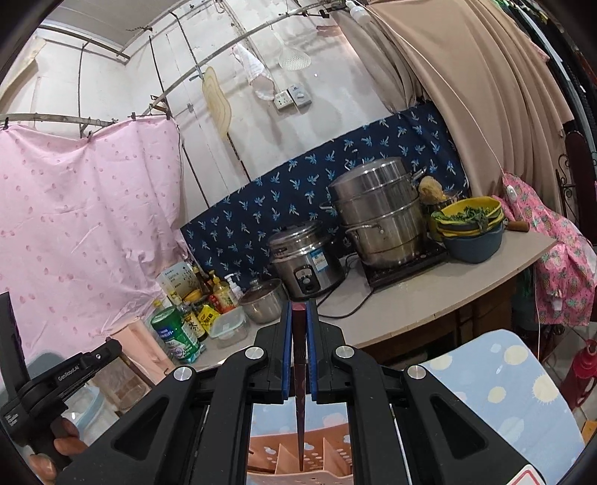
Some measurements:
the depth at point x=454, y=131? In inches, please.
That's 28.0 inches.
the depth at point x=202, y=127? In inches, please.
That's 42.6 inches.
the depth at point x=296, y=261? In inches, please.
That's 31.8 inches.
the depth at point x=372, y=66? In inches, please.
That's 32.5 inches.
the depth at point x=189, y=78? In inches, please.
That's 34.0 inches.
